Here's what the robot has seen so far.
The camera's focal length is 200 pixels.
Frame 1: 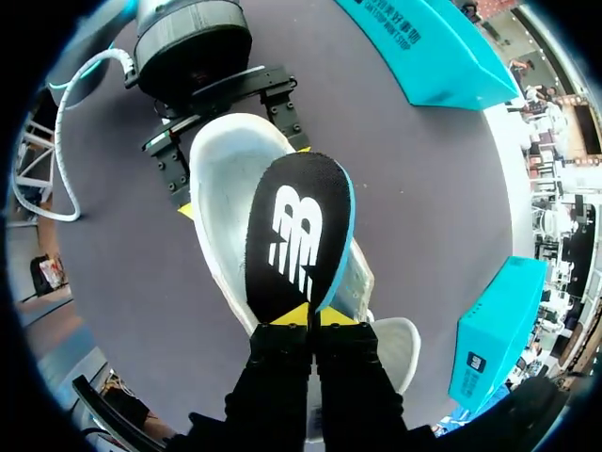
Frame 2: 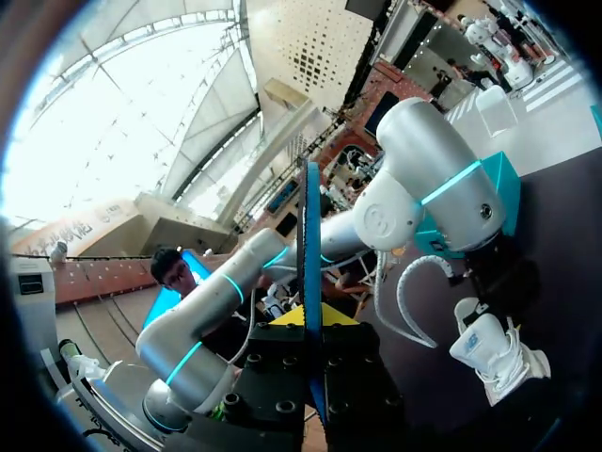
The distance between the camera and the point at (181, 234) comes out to 568.2 cm.
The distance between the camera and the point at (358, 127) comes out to 635.1 cm.
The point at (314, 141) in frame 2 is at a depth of 721.5 cm.
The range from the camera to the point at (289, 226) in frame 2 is 781.3 cm.
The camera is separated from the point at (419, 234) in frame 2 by 61.0 cm.
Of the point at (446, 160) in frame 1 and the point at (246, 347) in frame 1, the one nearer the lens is the point at (246, 347) in frame 1.
